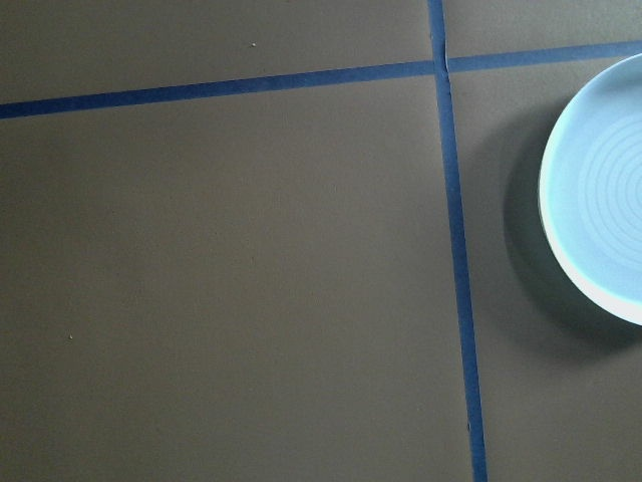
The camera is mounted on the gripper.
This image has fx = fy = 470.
Question: Is the surface at (502, 451) at less than 0.7 m from the camera?
Answer: Yes

Question: distance camera the surface at (367, 409)
Give it in m. Roughly is fine.
Answer: 0.34 m

Question: Checking: how far is the surface at (469, 14) from my camera right now? Give it in m. Roughly is fine.
Answer: 0.33 m

Question: Estimate the camera's range to the surface at (84, 58). Give it in m. Roughly is fine.
Answer: 0.33 m

Question: If I'm looking through this camera, how far away is the surface at (370, 421)? Give it in m. Roughly is fine.
Answer: 0.34 m

